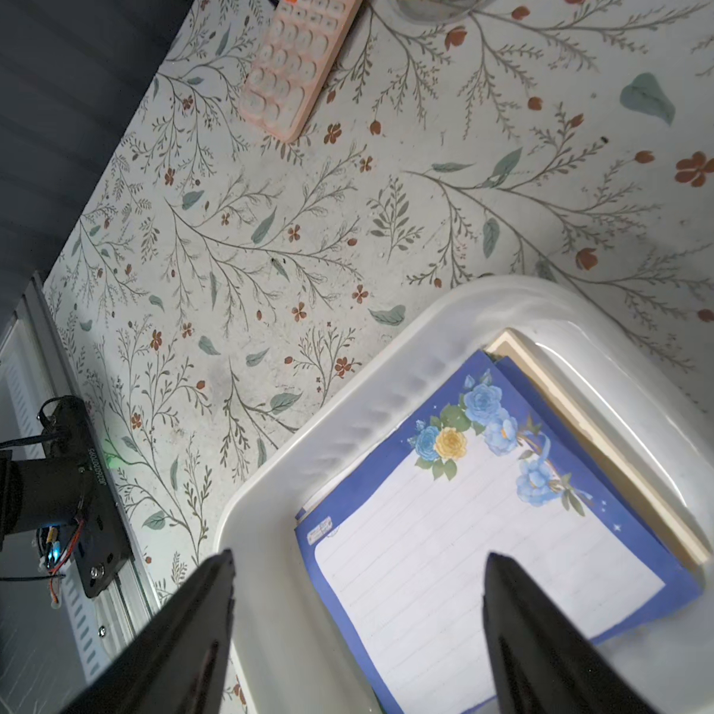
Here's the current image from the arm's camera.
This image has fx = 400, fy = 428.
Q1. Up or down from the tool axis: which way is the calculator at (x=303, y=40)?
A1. up

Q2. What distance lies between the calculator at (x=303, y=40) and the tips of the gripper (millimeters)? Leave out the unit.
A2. 369

